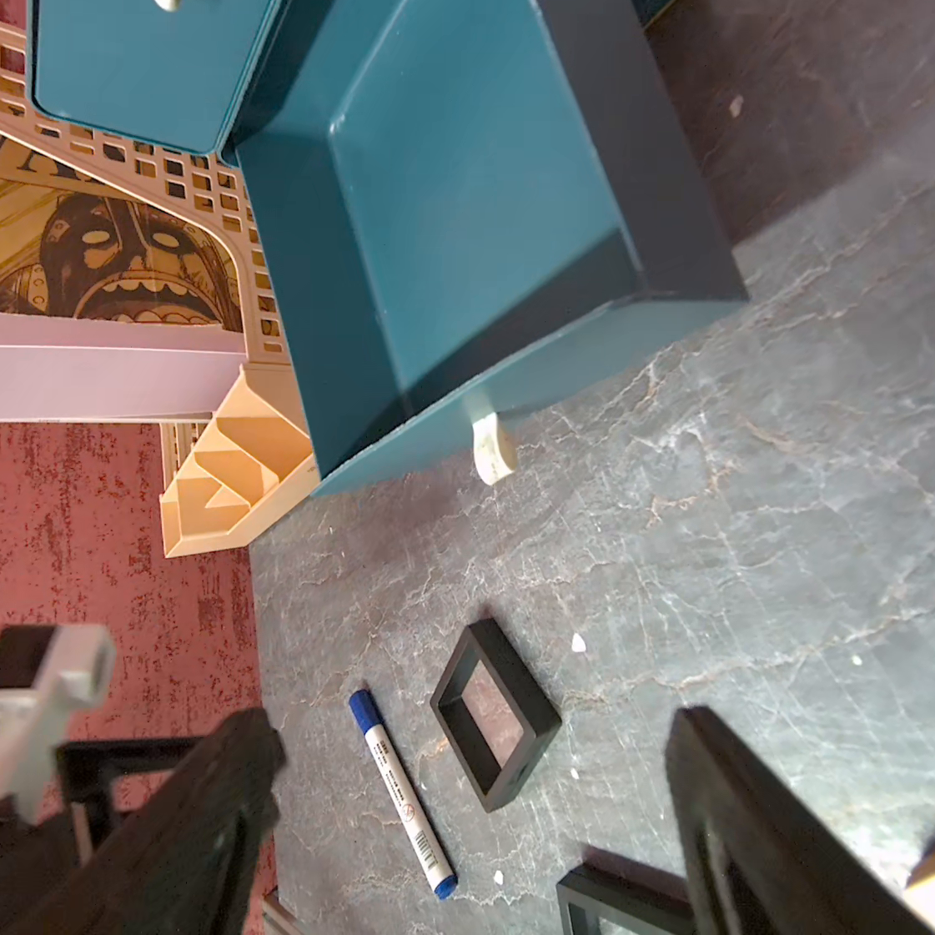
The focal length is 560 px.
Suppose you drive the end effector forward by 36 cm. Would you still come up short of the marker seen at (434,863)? no
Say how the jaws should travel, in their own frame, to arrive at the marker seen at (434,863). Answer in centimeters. left: 1.8, then down: 31.9, then forward: 14.7
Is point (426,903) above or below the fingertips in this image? below
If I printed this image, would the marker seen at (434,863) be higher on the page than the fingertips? no
